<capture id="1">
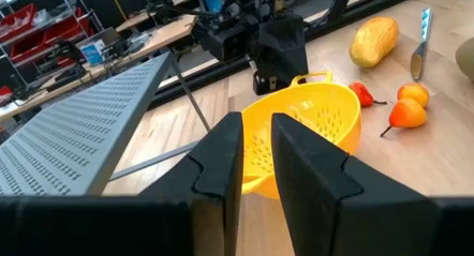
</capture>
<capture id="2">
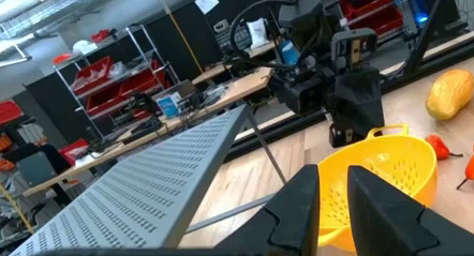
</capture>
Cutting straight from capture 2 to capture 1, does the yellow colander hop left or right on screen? left
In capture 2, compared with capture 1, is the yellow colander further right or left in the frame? right
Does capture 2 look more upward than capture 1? yes
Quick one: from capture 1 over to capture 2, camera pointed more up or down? up
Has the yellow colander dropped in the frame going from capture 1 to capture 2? yes
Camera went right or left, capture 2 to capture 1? right
